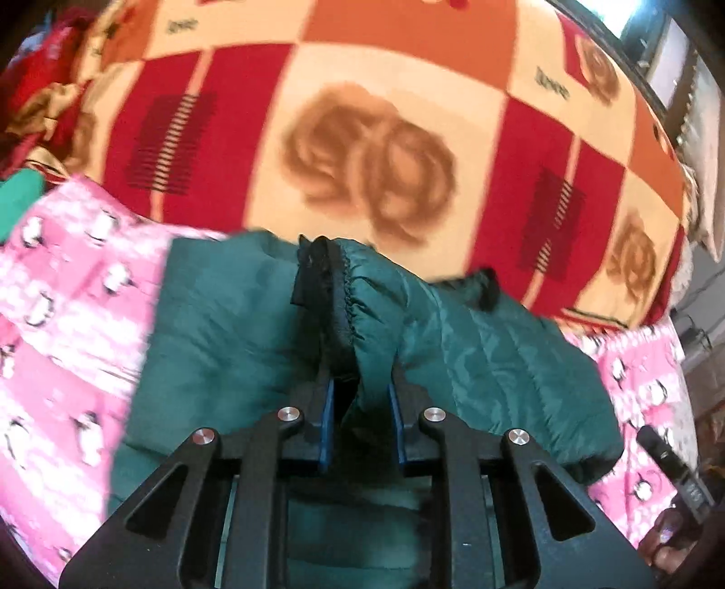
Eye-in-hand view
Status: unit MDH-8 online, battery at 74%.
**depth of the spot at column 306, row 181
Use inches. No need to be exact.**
11 inches

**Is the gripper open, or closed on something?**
Closed on the green garment

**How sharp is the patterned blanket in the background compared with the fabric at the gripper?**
The blanket in the background looks softer and blurrier than the fabric at the gripper.

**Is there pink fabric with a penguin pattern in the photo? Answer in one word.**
Yes

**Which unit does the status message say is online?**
MDH-8

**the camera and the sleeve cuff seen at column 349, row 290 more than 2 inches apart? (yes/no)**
yes

